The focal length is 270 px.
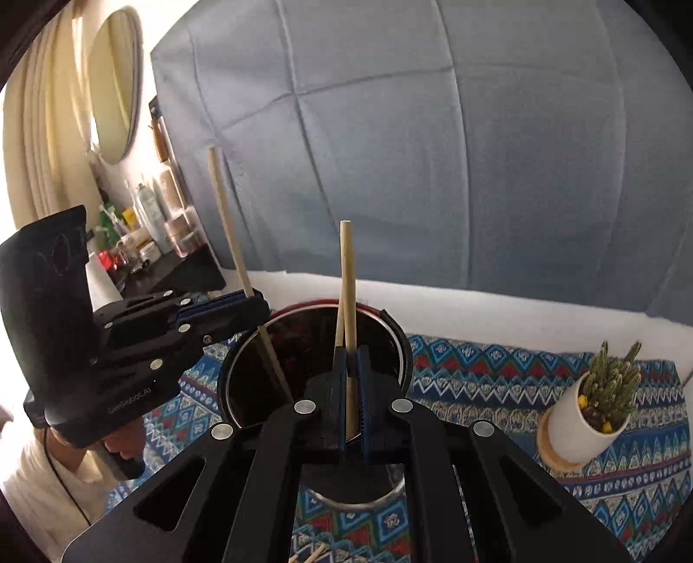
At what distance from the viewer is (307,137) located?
325mm

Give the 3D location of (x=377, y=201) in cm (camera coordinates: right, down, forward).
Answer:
(4.2, -11.8, 34.5)

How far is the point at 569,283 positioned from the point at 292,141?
0.440 m

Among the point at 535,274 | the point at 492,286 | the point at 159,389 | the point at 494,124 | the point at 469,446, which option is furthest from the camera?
the point at 492,286

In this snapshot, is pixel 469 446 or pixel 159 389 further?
pixel 159 389

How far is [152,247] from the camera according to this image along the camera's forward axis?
2.026 feet

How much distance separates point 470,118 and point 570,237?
7.44 inches

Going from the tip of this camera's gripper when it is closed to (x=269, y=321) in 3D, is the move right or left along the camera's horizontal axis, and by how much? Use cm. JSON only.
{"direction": "left", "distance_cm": 5.0}

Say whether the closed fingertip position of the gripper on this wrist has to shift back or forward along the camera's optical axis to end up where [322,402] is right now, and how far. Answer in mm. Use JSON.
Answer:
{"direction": "back", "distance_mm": 46}

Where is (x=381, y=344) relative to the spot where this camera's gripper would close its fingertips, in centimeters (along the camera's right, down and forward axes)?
(2.0, -0.4, 2.5)

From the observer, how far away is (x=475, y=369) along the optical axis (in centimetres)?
27.2

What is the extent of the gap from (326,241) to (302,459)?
1.261 ft

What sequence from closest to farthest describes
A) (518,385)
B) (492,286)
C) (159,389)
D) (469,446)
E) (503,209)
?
(469,446)
(159,389)
(518,385)
(503,209)
(492,286)

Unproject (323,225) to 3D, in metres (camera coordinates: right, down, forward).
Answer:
(-0.034, -0.099, 0.411)

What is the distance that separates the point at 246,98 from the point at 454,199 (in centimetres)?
34.3

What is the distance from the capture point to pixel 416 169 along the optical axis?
0.959ft

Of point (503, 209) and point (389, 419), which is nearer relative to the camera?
point (389, 419)

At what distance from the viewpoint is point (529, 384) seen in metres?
0.232

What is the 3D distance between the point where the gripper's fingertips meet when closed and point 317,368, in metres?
0.070

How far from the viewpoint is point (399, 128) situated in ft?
0.880

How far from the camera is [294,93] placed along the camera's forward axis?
287mm

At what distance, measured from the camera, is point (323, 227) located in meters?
0.414

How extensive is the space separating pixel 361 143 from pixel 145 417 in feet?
1.654

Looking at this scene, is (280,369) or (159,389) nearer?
(159,389)

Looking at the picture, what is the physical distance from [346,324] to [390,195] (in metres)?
0.246

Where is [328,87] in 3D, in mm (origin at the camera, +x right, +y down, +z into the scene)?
(-21, -253, 266)

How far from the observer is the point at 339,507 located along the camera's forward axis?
0.182 metres
